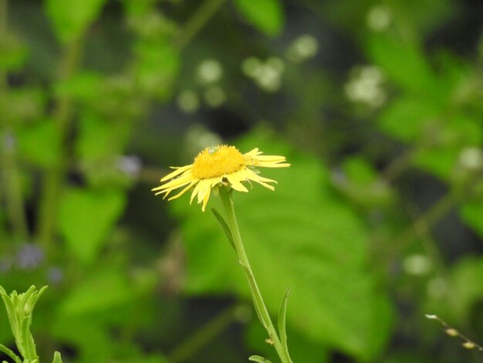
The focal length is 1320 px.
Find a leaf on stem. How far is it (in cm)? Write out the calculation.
Position in the image: (283, 320)
Opposite edges: (287, 353), (288, 287)
Size in the image = √((288 − 287)² + (353 − 287)²) = 66 px
True size ≈ 1.5 cm
Depth = focal length × true size ÷ size in the image = 1320 × 1.5 ÷ 66 = 30.0 cm
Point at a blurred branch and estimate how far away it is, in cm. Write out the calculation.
Position in the image: (60, 166)
Opposite edges: (46, 252), (74, 41)
Size in the image = √((74 − 46)² + (252 − 41)²) = 213 px
True size ≈ 10.1 cm
Depth = focal length × true size ÷ size in the image = 1320 × 10.1 ÷ 213 = 62.6 cm
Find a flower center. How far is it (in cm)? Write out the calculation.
Position in the image: (217, 162)
Opposite edges: (192, 169), (242, 156)
Size in the image = √((242 − 192)² + (169 − 156)²) = 52 px
True size ≈ 1.2 cm
Depth = focal length × true size ÷ size in the image = 1320 × 1.2 ÷ 52 = 30.5 cm
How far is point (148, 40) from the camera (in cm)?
59.7
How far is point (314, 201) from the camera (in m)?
0.640
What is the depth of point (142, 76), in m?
0.588
